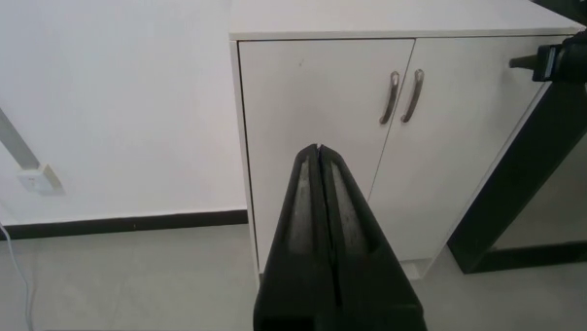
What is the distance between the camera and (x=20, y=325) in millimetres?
788

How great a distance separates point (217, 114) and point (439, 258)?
76.9cm

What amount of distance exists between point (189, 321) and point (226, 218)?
298mm

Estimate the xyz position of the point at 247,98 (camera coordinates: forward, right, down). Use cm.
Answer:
(40.4, -5.8, -8.4)

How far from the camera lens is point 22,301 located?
2.706 feet

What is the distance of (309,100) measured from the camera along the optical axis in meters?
0.43

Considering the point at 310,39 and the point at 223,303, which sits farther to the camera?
the point at 223,303

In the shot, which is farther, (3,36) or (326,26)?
(3,36)

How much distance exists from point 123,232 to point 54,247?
196mm

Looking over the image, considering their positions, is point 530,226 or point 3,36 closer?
point 3,36

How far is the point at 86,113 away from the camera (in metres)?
0.69

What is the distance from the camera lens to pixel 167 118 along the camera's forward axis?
718 mm

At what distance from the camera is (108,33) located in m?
0.58

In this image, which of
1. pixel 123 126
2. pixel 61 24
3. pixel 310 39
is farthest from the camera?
pixel 123 126

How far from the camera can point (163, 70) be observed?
644mm

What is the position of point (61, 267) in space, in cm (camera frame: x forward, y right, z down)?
(88.9, -65.9, 28.9)

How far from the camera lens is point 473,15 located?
0.44 meters

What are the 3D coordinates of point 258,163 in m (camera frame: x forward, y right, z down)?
(0.485, -0.054, -0.004)

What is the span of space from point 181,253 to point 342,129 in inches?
26.88

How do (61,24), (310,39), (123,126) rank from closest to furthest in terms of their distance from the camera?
(310,39) → (61,24) → (123,126)

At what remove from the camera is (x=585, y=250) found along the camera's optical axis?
93.9 cm

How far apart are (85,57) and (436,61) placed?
2.052 ft

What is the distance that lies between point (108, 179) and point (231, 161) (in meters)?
0.33
